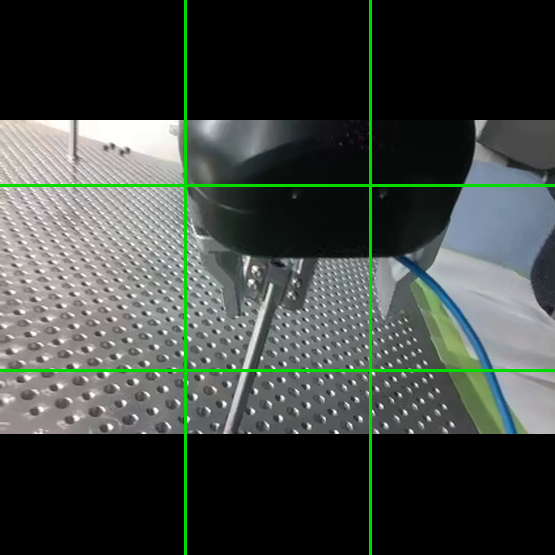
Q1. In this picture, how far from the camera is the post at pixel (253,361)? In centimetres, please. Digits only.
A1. 21.0

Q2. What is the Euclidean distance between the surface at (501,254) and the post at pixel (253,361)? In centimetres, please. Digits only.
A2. 86.9

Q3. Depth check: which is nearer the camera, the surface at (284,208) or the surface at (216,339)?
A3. surface at (284,208)

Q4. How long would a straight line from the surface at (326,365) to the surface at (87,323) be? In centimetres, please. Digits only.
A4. 19.5

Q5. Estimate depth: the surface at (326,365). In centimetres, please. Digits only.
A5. 34.1

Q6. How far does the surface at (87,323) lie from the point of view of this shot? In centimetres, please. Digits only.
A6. 30.5

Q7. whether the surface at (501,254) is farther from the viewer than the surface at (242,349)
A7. Yes

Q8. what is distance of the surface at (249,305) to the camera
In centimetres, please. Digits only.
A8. 39.7

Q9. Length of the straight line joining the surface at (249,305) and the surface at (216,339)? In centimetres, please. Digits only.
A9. 7.5

